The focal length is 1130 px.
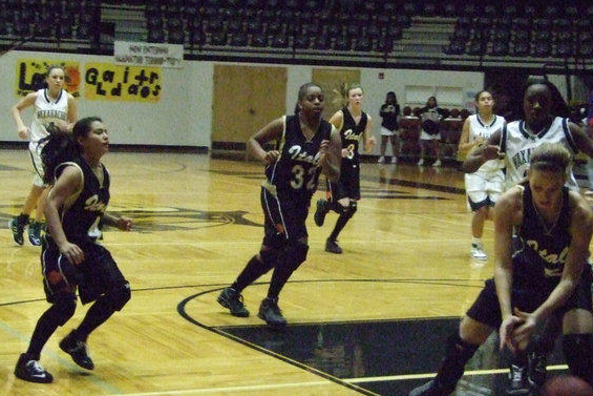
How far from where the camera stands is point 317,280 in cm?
971

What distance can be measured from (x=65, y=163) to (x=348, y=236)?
7192 millimetres

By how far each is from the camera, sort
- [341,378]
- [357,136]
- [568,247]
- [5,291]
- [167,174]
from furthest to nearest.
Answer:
[167,174] > [357,136] > [5,291] > [341,378] > [568,247]

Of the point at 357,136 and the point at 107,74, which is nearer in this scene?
the point at 357,136

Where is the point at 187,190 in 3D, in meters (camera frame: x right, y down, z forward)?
(-1.74, -0.12, 17.90)

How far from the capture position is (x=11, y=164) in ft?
72.9

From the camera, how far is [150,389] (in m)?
5.85

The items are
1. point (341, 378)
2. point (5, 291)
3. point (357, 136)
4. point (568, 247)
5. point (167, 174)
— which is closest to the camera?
point (568, 247)

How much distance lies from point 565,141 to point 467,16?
24199 mm

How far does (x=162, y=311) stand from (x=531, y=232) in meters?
3.50

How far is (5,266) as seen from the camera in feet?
31.8

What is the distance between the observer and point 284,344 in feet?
23.3

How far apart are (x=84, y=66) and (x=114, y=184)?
1087 centimetres

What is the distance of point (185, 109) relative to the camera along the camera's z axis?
30.0 metres

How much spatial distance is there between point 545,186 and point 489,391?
1575 mm

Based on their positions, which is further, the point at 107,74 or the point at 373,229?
the point at 107,74

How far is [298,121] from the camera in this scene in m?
7.91

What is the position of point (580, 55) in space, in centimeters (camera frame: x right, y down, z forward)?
(698, -351, 2779)

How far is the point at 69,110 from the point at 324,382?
6.06 meters

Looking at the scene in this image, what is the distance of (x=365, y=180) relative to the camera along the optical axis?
22.2m

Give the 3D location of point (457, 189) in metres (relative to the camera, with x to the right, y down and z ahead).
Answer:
(2.93, -0.15, 20.65)

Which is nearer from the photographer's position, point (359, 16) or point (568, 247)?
point (568, 247)

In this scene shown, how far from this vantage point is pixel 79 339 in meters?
6.19
